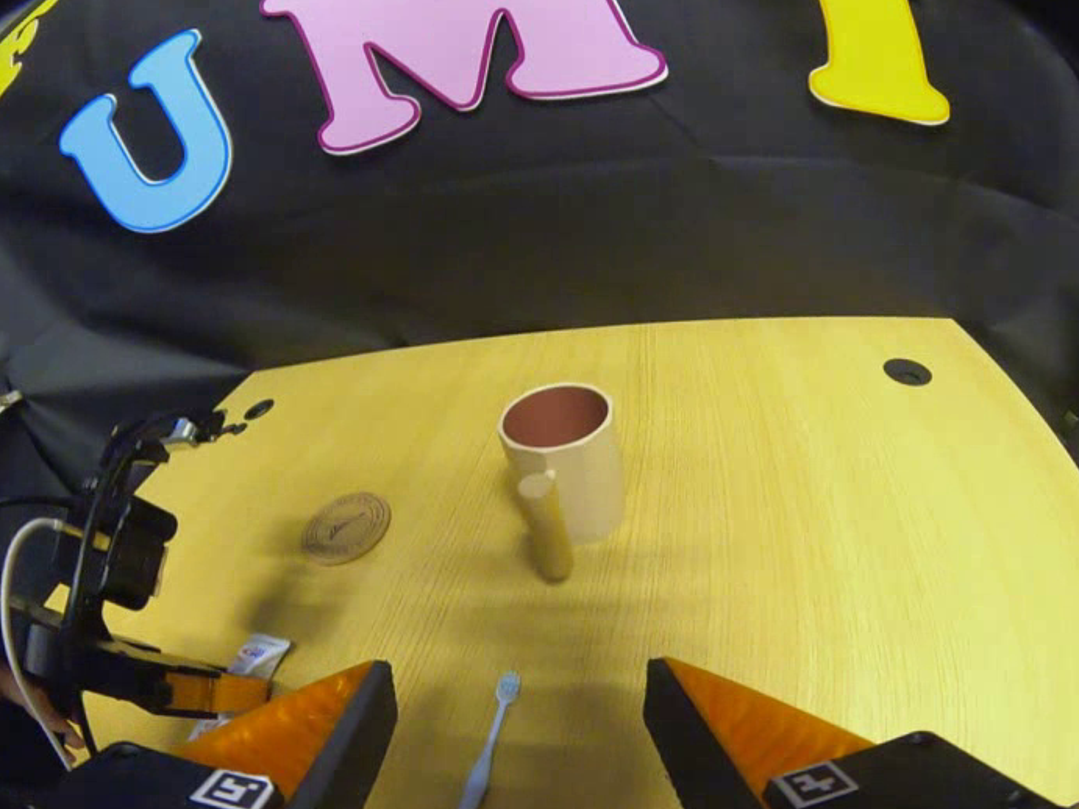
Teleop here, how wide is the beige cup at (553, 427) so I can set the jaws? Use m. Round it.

0.07m.

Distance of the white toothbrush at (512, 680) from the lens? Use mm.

276mm.

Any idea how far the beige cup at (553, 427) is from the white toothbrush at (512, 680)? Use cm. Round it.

20cm.

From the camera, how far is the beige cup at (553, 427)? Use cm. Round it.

36cm.

